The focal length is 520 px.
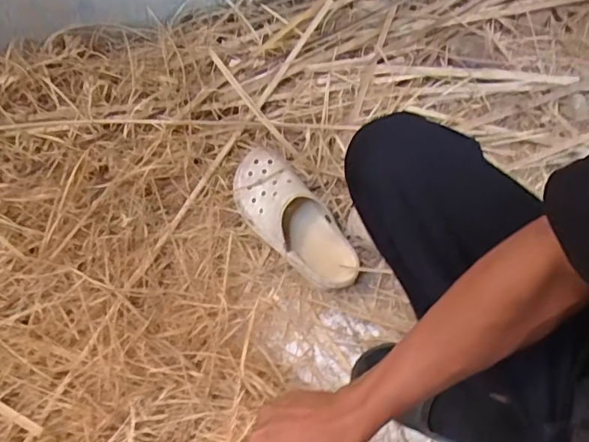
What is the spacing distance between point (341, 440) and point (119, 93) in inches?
28.66

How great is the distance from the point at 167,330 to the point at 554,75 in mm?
827

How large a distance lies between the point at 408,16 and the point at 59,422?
3.092 feet

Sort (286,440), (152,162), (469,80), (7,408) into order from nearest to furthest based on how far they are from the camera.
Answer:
1. (286,440)
2. (7,408)
3. (152,162)
4. (469,80)

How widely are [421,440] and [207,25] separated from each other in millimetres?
840

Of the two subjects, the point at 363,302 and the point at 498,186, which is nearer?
the point at 498,186

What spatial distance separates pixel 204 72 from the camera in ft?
3.20

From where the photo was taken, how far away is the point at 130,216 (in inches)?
33.30

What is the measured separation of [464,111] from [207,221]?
1.664 ft

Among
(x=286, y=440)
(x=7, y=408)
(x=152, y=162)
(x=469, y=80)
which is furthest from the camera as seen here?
(x=469, y=80)

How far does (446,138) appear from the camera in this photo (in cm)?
52.9

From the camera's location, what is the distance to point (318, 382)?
77.0 cm

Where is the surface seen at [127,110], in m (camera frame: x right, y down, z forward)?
(-0.294, -0.195, 0.922)

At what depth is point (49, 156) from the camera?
868 millimetres

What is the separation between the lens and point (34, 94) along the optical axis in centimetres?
91.4

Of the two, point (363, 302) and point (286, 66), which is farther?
point (286, 66)

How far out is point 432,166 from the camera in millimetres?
498

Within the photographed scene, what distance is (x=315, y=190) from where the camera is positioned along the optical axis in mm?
897

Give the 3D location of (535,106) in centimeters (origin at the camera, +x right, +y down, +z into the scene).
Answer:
(43.8, -20.8, 95.2)

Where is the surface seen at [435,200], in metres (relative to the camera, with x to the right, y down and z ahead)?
(0.129, -0.019, 0.482)

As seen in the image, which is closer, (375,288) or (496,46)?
(375,288)

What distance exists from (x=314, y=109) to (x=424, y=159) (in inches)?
18.46

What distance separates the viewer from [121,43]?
1000mm
